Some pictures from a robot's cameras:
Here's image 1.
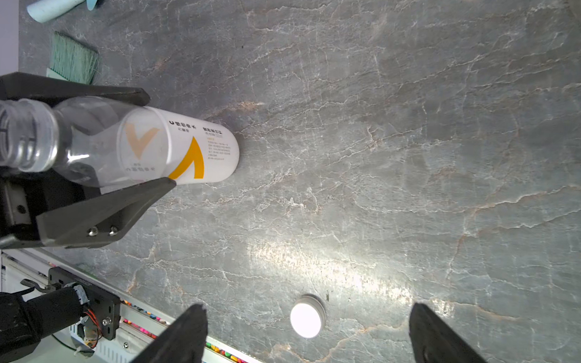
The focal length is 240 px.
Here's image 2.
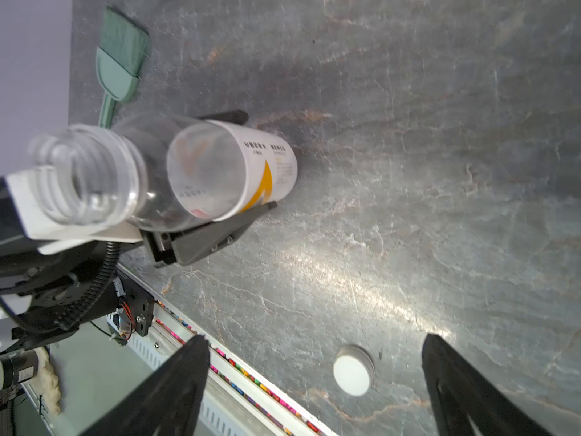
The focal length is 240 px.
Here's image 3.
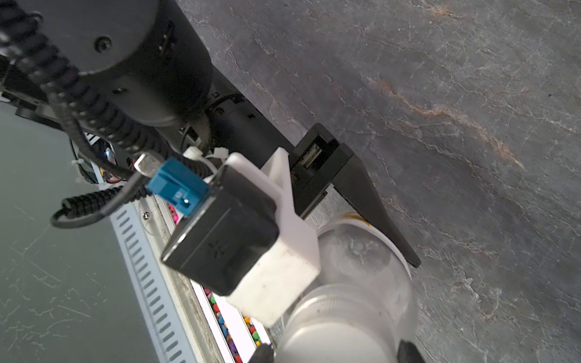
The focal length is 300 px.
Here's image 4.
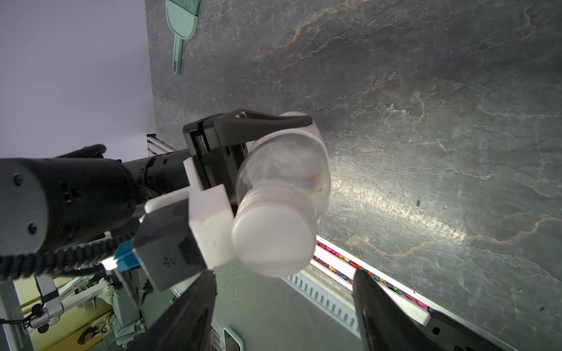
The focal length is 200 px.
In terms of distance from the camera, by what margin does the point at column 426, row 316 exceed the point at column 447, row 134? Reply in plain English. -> Something like 0.047m.
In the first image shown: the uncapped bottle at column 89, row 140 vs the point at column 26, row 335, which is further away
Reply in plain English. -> The point at column 26, row 335, by depth.
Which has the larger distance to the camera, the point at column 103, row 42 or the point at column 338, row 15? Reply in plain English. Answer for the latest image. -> My answer is the point at column 103, row 42.
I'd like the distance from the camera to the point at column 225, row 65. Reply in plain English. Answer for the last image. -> It's 0.376m away.
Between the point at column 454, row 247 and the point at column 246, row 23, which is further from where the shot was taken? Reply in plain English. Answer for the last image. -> I think the point at column 246, row 23.
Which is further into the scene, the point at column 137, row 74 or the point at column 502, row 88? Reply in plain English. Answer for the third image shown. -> The point at column 502, row 88, by depth.
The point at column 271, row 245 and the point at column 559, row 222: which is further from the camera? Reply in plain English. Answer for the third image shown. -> The point at column 559, row 222 lies farther out.
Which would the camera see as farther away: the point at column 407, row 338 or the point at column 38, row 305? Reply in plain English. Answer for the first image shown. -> The point at column 38, row 305 is further away.
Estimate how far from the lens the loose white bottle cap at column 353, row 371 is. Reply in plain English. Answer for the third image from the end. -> I'd say 0.234m.
